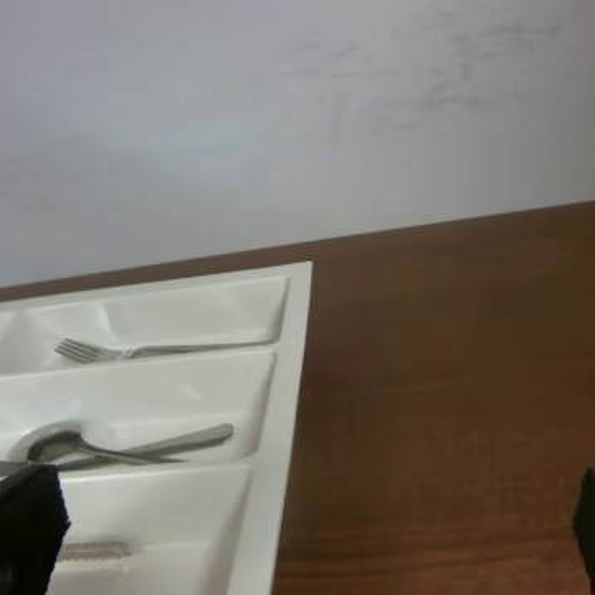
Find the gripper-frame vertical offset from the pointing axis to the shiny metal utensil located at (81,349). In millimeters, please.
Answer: Move the gripper 174 mm down.
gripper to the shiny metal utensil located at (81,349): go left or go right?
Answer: Left!
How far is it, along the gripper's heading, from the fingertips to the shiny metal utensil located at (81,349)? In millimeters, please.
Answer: Around 347 mm forward.
